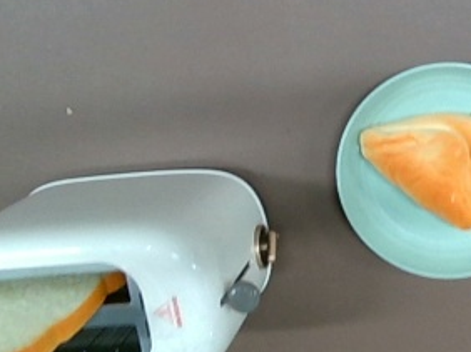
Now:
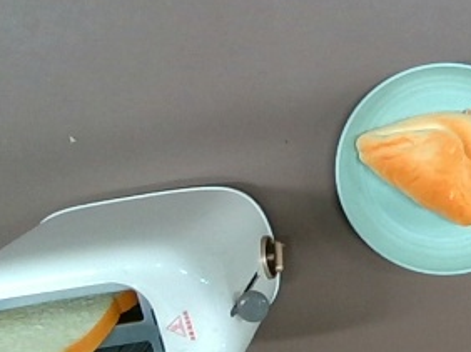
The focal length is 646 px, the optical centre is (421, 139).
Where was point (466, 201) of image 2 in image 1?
[467, 204]
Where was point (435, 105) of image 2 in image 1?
[442, 105]
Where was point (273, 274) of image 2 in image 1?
[264, 264]
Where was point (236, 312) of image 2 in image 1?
[226, 302]
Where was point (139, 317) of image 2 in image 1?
[126, 299]
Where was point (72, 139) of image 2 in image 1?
[69, 110]
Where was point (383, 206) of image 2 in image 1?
[381, 203]
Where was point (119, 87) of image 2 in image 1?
[121, 61]
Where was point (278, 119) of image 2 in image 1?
[281, 106]
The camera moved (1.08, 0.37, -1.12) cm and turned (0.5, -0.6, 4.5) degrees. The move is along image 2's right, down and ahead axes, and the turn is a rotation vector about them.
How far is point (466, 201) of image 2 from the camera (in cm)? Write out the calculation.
In image 1: (467, 204)
Lens distortion: small
Without the rotation = (467, 204) rotated by (-0.5, 0.6, -4.5) degrees = (479, 206)
Parallax in x = 479 - 466 = 13 px
Pixels from centre = 479 - 421 = 58 px
Depth = (focal length · move right - pixels from centre · move ahead) / parallax = (646 · 1.08 - 58 · (-1.12)) / 13 = (697.68 - (-64.96)) / 13 = 762.64 / 13 = 58.7 cm
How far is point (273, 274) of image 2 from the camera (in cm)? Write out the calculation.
In image 1: (264, 264)
Lens distortion: small
Without the rotation = (264, 264) rotated by (-0.5, 0.6, -4.5) degrees = (281, 281)
Parallax in x = 281 - 273 = 8 px, too small to triangulate
Estimated depth ≈ 57.8 cm
